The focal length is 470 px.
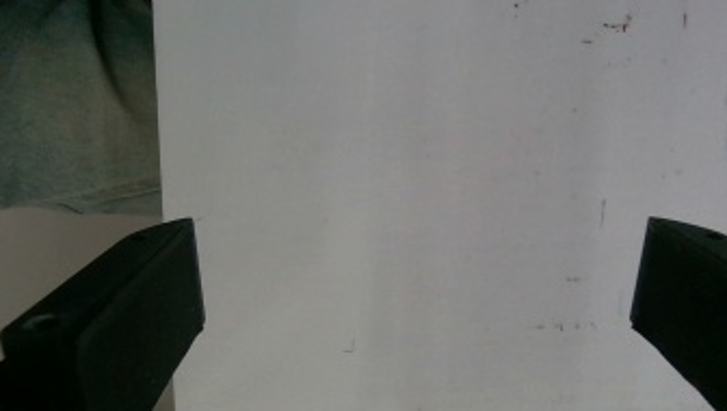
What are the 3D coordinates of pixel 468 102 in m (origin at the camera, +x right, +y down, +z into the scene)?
(0.055, -0.054, 0.246)

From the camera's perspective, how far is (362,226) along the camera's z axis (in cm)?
25.4

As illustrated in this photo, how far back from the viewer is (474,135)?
0.248m

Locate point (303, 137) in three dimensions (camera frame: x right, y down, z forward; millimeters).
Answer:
(-31, -36, 249)

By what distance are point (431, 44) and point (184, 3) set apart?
0.421 ft

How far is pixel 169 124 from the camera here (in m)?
0.249

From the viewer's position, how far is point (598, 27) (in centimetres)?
24.1

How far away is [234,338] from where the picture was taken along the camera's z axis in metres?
0.261

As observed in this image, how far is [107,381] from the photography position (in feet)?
0.215

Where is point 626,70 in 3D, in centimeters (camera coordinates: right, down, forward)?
(13.8, -7.1, 24.3)

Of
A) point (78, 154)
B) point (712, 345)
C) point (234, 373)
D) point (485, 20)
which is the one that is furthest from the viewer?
point (78, 154)

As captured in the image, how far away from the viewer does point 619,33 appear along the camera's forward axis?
241mm

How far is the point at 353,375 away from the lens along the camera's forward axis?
26.3cm

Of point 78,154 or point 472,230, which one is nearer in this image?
point 472,230

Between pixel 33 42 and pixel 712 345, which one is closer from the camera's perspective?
pixel 712 345

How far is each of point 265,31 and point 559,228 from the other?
188mm

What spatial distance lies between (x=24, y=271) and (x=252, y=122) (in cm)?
90.3

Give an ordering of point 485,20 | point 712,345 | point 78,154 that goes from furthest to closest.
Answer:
1. point 78,154
2. point 485,20
3. point 712,345

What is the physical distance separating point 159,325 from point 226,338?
19.4 cm

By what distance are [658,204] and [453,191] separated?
113 mm

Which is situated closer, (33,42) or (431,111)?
(431,111)

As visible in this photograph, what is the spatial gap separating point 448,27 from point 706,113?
145mm

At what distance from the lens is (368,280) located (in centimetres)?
25.7
